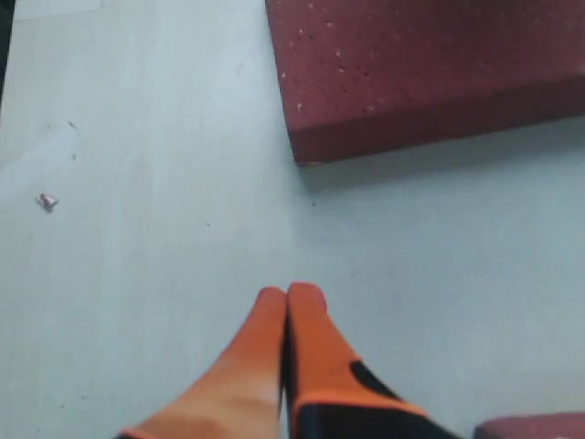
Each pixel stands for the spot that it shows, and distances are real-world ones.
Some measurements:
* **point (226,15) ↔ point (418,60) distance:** 13.6 cm
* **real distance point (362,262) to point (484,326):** 6.3 cm
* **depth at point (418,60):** 20.6 cm
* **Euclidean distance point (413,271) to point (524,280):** 5.1 cm
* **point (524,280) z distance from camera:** 21.8 cm
